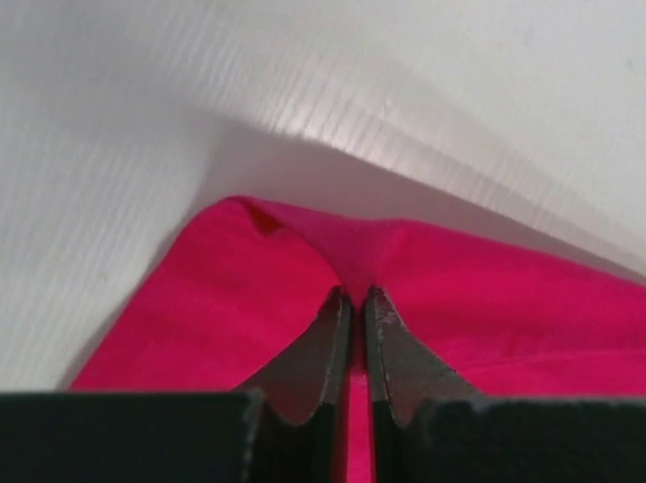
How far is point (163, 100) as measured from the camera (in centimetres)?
16.9

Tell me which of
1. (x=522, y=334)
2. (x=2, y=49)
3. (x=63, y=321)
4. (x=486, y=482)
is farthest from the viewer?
(x=522, y=334)

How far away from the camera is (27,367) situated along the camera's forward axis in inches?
7.68

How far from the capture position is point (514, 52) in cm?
19.0

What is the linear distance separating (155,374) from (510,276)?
145 millimetres

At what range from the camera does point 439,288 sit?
8.27 inches

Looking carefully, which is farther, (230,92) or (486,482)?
(230,92)

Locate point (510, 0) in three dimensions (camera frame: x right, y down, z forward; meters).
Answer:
(0.065, -0.085, 0.181)

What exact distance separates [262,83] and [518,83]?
0.096 m

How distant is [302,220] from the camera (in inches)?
6.98

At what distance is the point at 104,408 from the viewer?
34mm

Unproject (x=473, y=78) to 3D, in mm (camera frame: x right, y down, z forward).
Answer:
(55, -60, 191)

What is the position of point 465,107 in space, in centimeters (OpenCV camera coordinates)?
(5.3, -5.0, 19.5)

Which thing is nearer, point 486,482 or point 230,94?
point 486,482

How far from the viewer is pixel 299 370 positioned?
0.087 m

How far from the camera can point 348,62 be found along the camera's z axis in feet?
0.584

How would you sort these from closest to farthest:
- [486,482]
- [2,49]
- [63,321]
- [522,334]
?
[486,482] < [2,49] < [63,321] < [522,334]

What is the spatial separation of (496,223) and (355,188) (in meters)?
0.066

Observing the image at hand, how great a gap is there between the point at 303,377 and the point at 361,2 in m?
0.131

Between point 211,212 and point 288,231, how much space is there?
2.8 centimetres

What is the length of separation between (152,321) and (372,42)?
124 mm

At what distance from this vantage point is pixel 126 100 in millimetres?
166

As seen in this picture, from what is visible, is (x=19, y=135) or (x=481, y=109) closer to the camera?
(x=19, y=135)
